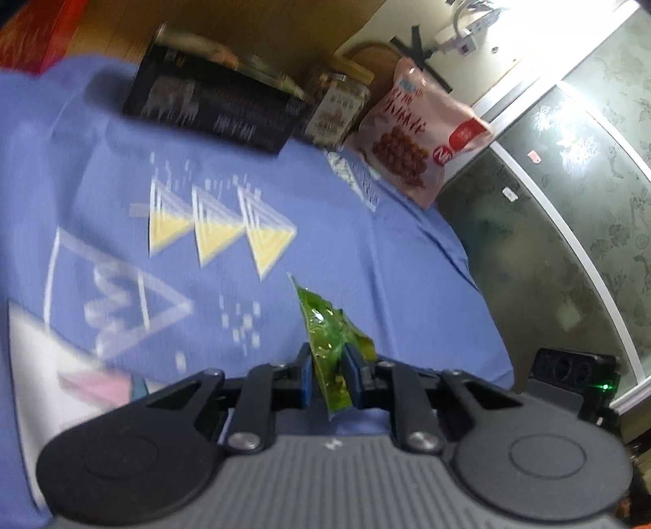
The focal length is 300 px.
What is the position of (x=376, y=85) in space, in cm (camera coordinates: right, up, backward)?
(8.0, 36.3, -48.0)

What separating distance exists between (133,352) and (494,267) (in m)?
0.696

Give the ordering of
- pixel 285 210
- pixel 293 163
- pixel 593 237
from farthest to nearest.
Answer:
1. pixel 593 237
2. pixel 293 163
3. pixel 285 210

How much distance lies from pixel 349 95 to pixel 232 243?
13.00 inches

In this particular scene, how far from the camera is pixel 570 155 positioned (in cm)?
48.9

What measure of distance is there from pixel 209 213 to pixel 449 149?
0.463 m

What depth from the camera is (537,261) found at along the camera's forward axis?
560 mm

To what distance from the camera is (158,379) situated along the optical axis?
124 millimetres

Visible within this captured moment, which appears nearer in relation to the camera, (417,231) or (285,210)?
(285,210)

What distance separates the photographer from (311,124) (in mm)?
422

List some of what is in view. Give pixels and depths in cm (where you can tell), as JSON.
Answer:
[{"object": "small green snack packet", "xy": [326, 342]}, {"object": "pink snack bag", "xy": [423, 134], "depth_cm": 48.9}, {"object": "blue tablecloth", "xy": [366, 252], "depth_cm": 31.8}, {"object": "black box", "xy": [216, 110], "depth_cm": 25.6}, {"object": "nut jar", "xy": [338, 110], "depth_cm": 41.5}]

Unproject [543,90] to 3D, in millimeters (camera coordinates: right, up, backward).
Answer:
(516, 465, -500)

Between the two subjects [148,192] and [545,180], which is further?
[545,180]

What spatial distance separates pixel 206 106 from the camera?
24.7 centimetres

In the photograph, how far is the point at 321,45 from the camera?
0.389 m

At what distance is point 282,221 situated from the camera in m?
0.265

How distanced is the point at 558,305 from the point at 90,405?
73.8cm

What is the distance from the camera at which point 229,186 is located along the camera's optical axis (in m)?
0.246
